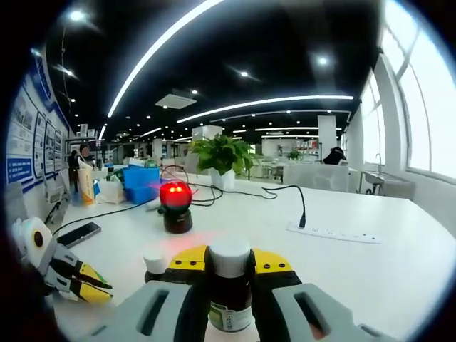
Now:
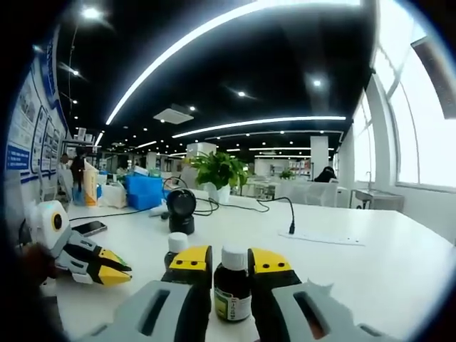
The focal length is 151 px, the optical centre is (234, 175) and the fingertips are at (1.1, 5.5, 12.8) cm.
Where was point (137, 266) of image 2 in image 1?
[127, 273]
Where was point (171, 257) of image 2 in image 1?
[150, 275]
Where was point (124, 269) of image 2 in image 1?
[104, 287]
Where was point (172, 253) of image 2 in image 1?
[149, 273]
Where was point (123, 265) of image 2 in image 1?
[102, 283]
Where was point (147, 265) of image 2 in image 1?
[137, 273]
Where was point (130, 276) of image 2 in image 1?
[111, 295]
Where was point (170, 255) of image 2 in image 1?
[148, 273]
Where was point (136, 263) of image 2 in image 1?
[126, 270]
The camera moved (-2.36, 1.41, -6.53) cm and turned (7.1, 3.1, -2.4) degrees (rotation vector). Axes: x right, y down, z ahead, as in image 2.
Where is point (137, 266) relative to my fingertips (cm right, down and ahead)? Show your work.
Same point in image 1: (127, 273)
Lens distortion: too large to triangulate
Depth ≈ 21.0 cm
Right of the camera ≈ -19.1 cm
Down from the camera ≈ 18.0 cm
From the fingertips = (right, down, depth) - fingertips = (-19.1, 18.0, 21.0) - (1.1, 5.5, 12.8) = (-20.2, 12.5, 8.2) cm
Between the fingers? no
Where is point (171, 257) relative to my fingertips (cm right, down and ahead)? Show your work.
Same point in image 1: (150, 275)
Lens distortion: too large to triangulate
Depth ≈ 17.5 cm
Right of the camera ≈ -8.9 cm
Down from the camera ≈ 11.6 cm
From the fingertips = (right, down, depth) - fingertips = (-8.9, 11.6, 17.5) - (1.1, 5.5, 12.8) = (-10.0, 6.1, 4.7) cm
Between the fingers? no
